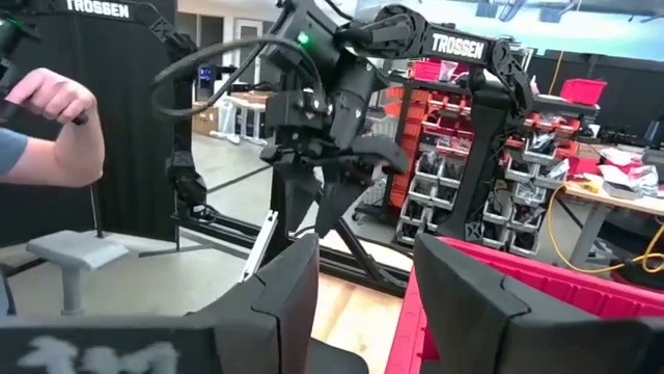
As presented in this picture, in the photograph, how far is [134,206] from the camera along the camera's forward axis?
81.41 inches

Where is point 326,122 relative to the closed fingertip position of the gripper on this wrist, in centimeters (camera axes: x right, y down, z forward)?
(-1.8, -8.5, 23.0)

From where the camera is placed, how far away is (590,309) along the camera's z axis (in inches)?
15.53

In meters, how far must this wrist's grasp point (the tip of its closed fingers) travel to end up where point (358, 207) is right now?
2.81

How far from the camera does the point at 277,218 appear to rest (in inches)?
27.19

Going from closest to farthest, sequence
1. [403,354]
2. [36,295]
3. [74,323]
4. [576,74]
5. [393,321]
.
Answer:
[74,323], [403,354], [393,321], [36,295], [576,74]

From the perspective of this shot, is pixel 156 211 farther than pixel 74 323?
Yes

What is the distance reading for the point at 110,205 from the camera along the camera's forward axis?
2083mm

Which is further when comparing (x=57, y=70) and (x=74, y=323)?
(x=57, y=70)

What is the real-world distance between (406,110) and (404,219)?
2.600ft

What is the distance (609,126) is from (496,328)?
4.69 meters

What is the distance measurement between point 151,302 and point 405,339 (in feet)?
5.78

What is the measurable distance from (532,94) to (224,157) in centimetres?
379.2

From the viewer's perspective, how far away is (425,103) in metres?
2.21

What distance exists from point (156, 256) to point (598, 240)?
2843 mm

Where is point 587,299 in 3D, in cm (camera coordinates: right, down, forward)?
(30.1, 13.2, 39.4)

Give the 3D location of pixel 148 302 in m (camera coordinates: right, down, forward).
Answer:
(-0.925, 0.573, 1.669)

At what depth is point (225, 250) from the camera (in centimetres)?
219.3

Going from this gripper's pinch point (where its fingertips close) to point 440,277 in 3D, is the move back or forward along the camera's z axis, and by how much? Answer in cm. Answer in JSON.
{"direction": "back", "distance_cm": 2.5}

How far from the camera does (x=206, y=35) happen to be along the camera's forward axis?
5010 mm

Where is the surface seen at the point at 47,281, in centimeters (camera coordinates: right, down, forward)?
(-148.6, 48.1, 172.5)

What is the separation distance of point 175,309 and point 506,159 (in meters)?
1.98

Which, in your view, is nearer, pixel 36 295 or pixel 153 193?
pixel 36 295

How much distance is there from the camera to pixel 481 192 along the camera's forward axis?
55.6 centimetres

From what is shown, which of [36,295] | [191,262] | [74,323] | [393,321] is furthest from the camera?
[191,262]

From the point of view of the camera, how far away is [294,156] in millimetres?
382

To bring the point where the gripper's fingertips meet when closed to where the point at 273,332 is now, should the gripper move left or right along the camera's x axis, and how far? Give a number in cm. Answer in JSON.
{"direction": "left", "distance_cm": 2.1}
